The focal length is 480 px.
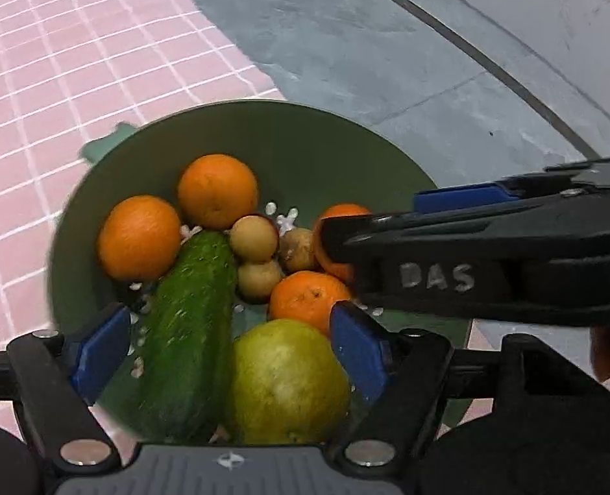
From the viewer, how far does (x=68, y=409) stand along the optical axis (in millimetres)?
69

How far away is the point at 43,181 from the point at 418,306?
29.5 centimetres

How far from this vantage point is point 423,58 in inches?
44.29

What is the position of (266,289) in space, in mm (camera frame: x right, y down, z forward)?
(-21, 23, 265)

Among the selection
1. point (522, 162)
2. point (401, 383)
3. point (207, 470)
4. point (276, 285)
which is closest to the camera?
point (207, 470)

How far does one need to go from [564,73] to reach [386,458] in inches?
56.56

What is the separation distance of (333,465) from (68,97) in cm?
38.9

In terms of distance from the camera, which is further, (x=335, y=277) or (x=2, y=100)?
(x=2, y=100)

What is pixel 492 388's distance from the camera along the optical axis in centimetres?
9.6

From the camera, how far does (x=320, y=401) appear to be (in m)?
0.191

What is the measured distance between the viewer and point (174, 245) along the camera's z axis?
231 millimetres

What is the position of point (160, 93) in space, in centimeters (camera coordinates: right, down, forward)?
(-11.7, -12.6, 37.1)

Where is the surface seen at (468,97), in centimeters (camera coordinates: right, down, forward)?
(39.4, -34.0, 106.1)

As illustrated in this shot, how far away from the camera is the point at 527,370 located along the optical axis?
3.61 inches

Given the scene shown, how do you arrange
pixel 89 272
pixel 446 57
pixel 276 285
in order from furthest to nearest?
pixel 446 57
pixel 276 285
pixel 89 272

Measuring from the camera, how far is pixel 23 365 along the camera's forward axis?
0.263ft

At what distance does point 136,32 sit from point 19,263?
0.266m

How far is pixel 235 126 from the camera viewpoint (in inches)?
10.46

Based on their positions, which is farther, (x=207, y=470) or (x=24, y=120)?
(x=24, y=120)

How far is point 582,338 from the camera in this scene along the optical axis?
0.780 meters

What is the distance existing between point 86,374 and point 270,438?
0.105 m

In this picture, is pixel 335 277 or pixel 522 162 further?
pixel 522 162

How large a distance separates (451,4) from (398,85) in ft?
1.705
